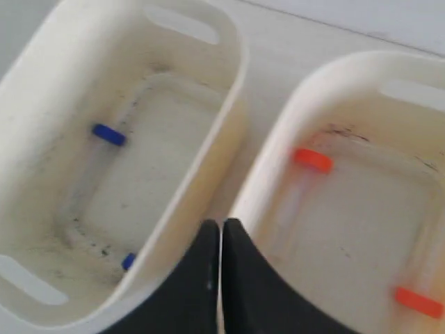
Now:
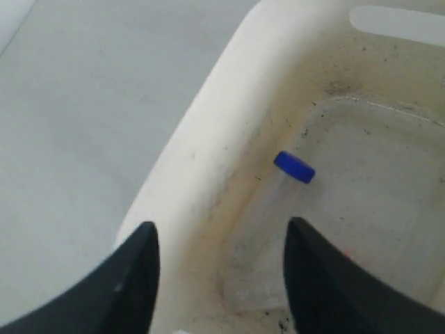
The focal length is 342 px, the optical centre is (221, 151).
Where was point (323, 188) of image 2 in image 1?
[144, 147]
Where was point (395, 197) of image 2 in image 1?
[192, 153]
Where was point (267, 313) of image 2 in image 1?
[94, 244]
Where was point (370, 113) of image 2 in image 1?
[183, 88]
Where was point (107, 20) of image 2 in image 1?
out of view
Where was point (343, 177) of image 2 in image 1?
[160, 138]
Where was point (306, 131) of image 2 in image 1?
[135, 101]
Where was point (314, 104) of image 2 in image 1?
[143, 79]
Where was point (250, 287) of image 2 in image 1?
[82, 226]
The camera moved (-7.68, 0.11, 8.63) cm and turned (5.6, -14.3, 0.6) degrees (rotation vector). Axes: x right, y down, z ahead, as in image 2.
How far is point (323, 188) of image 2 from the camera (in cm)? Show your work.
Match in image 1: (144, 147)
Lens distortion: small
With the camera's turn undone = (144, 147) rotated by (-5.6, 14.3, -0.6) degrees = (231, 181)
Parallax in x = 231 - 323 = -92 px
Pixels from centre = 231 - 221 = 10 px
Depth = (focal length × move right - pixels from centre × move ahead) / parallax = (342 × (-7.68) - 10 × 8.63) / (-92) = (-2626.56 - 86.3) / (-92) = -2712.86 / (-92) = 29.5 cm
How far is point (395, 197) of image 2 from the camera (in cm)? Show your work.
Match in image 1: (192, 153)
Lens distortion: small
With the camera's turn undone = (192, 153) rotated by (-5.6, 14.3, -0.6) degrees = (278, 187)
Parallax in x = 278 - 395 = -117 px
Pixels from centre = 278 - 221 = 57 px
Depth = (focal length × move right - pixels from centre × move ahead) / parallax = (342 × (-7.68) - 57 × 8.63) / (-117) = (-2626.56 - 491.91) / (-117) = -3118.47 / (-117) = 26.7 cm
